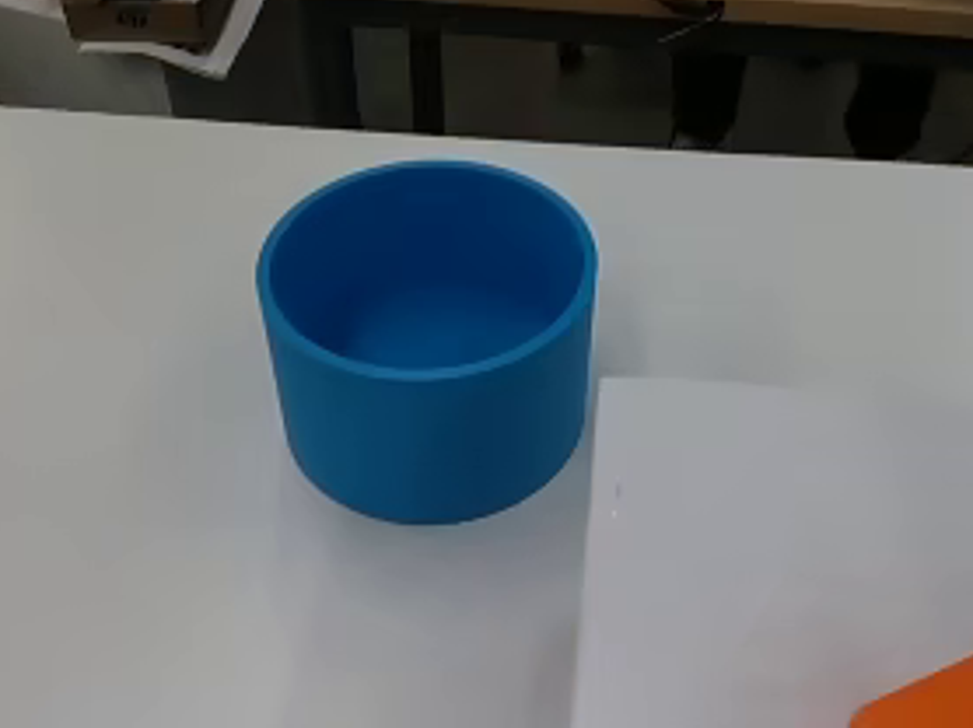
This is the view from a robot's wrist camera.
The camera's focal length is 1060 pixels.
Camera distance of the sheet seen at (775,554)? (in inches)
11.9
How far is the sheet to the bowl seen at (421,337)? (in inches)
13.0
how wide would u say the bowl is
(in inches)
5.9
